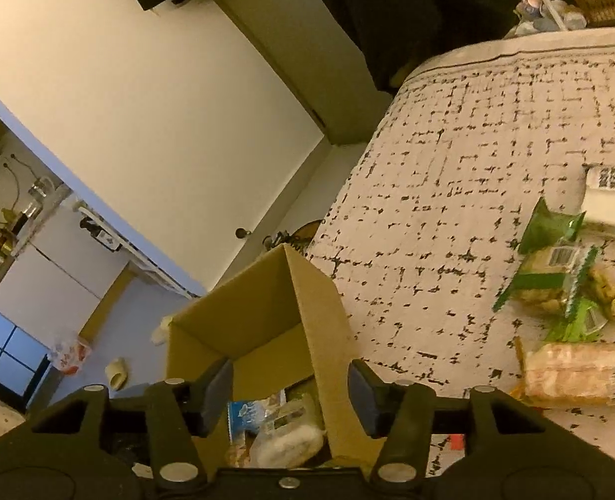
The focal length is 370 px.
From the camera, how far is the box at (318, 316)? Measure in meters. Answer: 0.3 m.
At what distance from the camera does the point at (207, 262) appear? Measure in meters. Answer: 1.4 m.
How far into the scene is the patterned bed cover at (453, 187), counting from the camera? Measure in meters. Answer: 0.4 m.
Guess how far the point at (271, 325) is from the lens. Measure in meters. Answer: 0.4 m.
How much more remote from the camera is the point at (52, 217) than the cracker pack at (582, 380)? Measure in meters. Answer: 1.8 m.
